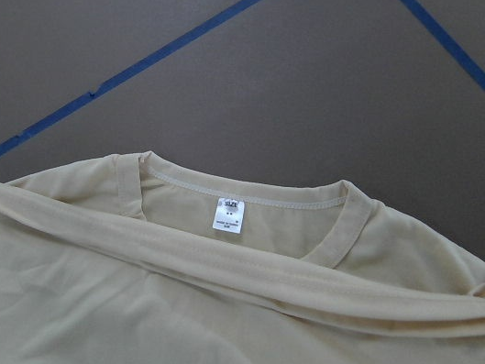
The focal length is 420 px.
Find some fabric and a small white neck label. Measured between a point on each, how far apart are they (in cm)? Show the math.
Fabric: at (93, 264), depth ≈ 32.7 cm
Small white neck label: at (229, 214), depth ≈ 32.0 cm
Difference across the image ≈ 11.2 cm
Depth difference = 32.7 - 32.0 = 0.7 cm
Total distance = √(difference across the image² + depth difference²) = √(11.2² + 0.7²) = 11.2 cm
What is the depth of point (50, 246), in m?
0.335
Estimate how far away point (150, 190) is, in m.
0.336
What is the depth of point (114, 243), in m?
0.328
